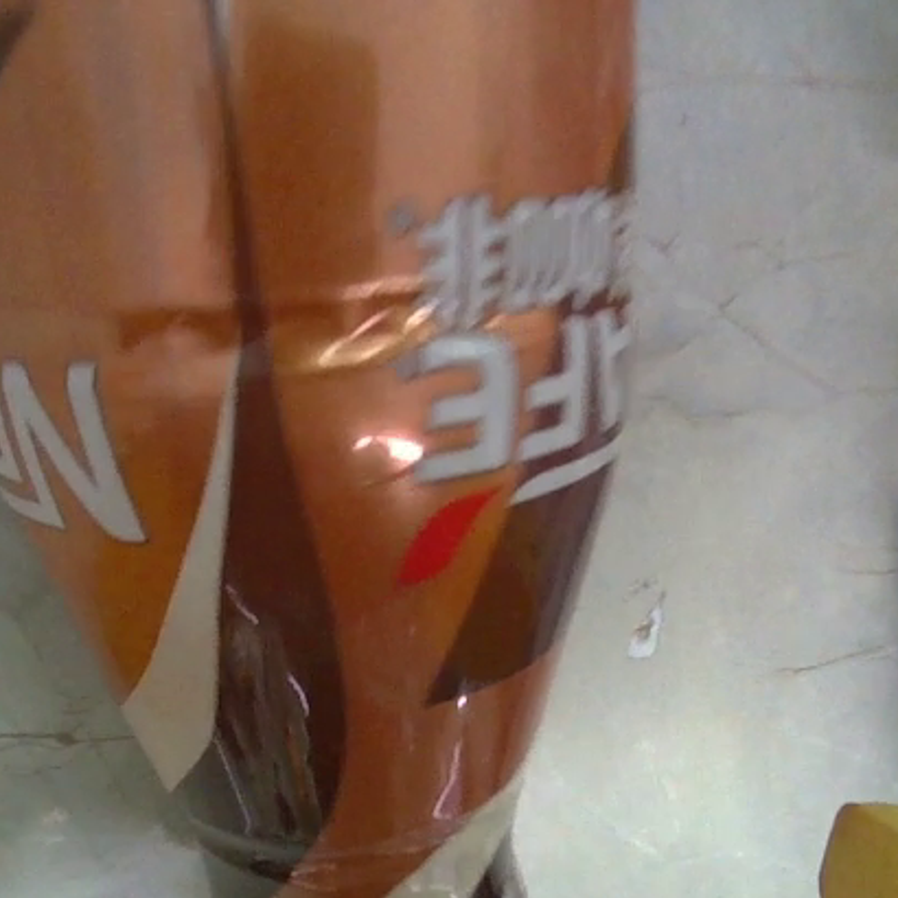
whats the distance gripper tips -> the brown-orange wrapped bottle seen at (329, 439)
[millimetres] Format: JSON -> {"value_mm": 54}
